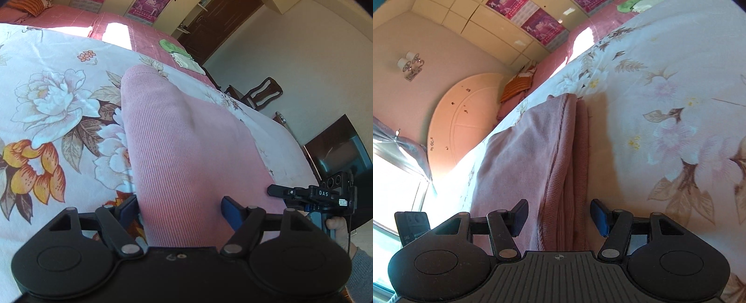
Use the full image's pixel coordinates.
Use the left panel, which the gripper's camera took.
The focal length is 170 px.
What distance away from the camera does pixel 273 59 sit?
2123 mm

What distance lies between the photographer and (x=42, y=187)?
0.10m

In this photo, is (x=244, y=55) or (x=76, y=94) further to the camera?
(x=244, y=55)

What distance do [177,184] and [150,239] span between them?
0.156 ft

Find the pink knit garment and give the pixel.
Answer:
[187,149]

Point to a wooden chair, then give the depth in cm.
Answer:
(258, 93), 234.6 cm

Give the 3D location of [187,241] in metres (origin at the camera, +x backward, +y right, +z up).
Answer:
(-0.118, 0.004, -0.061)

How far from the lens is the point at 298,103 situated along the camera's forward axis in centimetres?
188.8

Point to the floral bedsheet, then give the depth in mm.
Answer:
(51, 111), 130 mm

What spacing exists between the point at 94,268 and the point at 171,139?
4.69 inches

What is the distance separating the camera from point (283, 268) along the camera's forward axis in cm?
4.4

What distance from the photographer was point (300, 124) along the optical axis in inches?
73.74

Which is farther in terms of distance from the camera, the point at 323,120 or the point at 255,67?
the point at 255,67

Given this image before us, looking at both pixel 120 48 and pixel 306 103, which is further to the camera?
pixel 306 103

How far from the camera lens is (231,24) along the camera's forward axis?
2399mm

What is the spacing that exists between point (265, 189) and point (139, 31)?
1491 millimetres

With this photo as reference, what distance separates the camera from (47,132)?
4.75 inches

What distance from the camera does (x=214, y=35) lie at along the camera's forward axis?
2.56 m

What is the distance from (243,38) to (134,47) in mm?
2673

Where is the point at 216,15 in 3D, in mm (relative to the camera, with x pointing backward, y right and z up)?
(-2187, 592, 2432)
